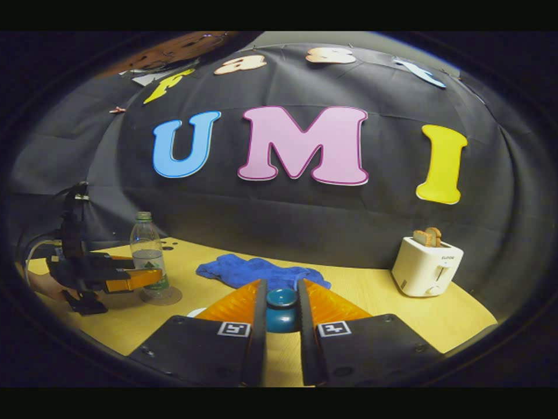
closer: pixel (200, 219) or pixel (170, 299): Pixel (170, 299).
greater camera distance (pixel (364, 296), pixel (297, 127)): Pixel (297, 127).
range to pixel (378, 253): 50.7 centimetres.
pixel (150, 226) depth from viewpoint: 24.7 centimetres.
depth reading for pixel (229, 141): 52.0 centimetres.
